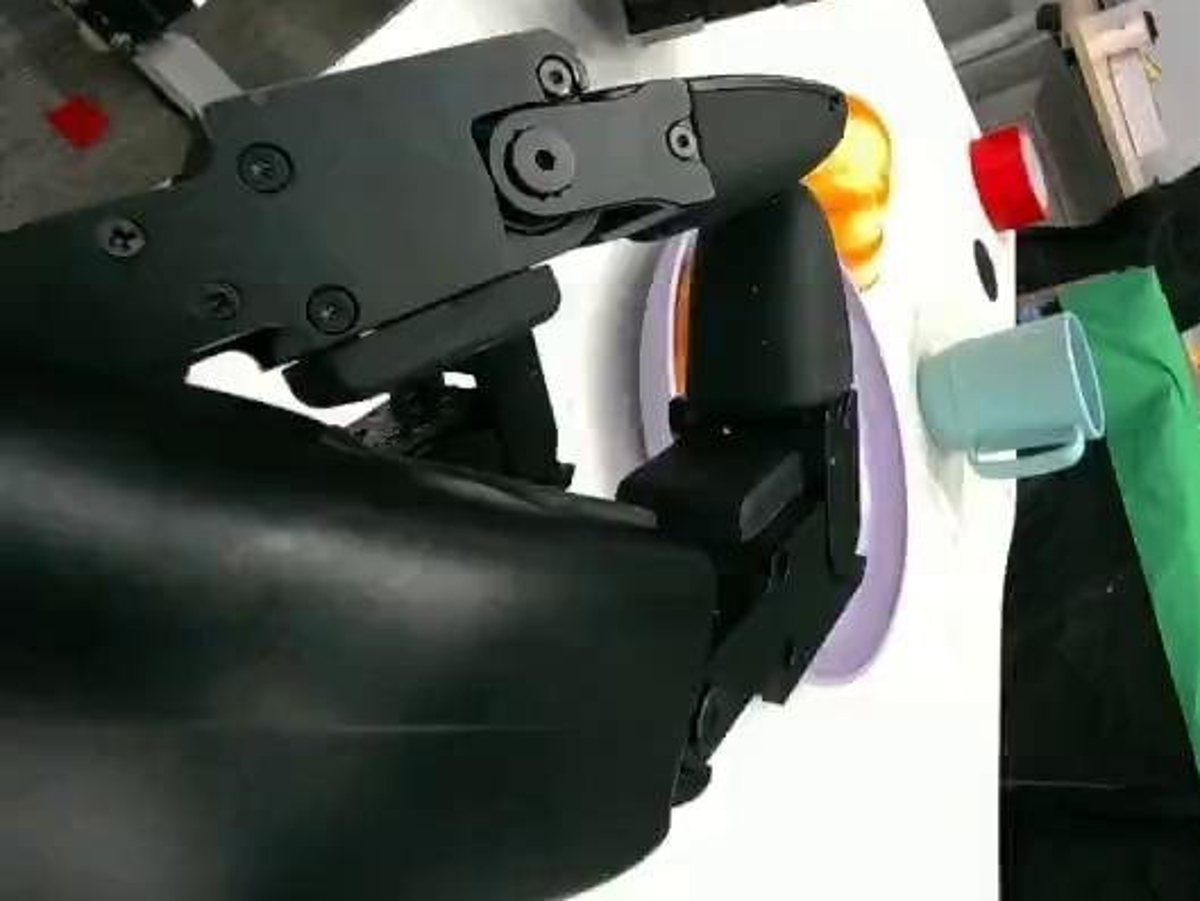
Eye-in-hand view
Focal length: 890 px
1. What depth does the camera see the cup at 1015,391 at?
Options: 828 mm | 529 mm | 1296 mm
529 mm
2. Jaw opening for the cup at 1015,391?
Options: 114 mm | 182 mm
114 mm
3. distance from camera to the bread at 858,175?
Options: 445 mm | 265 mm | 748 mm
445 mm
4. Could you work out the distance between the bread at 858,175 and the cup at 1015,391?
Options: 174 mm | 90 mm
174 mm
